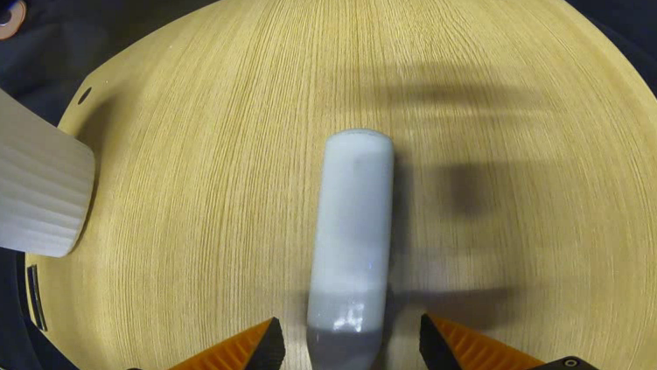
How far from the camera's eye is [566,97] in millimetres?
166

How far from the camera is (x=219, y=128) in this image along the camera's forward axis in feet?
0.775

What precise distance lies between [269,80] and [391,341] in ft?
0.848

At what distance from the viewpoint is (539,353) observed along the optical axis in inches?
4.25

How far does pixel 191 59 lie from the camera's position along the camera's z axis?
305 millimetres

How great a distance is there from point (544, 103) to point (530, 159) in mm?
68

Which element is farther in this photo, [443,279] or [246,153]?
[246,153]

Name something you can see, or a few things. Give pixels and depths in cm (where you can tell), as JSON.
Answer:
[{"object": "wooden desktop", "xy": [548, 233], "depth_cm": 13.7}, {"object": "broom", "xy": [349, 233]}]

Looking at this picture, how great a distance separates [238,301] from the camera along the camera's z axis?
17.2cm

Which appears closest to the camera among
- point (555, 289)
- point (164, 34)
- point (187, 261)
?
point (555, 289)

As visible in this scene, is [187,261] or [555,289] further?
[187,261]

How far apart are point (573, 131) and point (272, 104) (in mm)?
253

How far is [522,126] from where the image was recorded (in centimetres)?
16.8

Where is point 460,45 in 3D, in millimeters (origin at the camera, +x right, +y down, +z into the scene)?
(120, -151, 211)

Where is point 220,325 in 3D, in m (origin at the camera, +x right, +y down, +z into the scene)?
(-0.080, 0.114, 0.169)

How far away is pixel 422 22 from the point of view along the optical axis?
23.4 cm

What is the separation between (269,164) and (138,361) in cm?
25.2

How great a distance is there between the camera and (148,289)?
194 mm
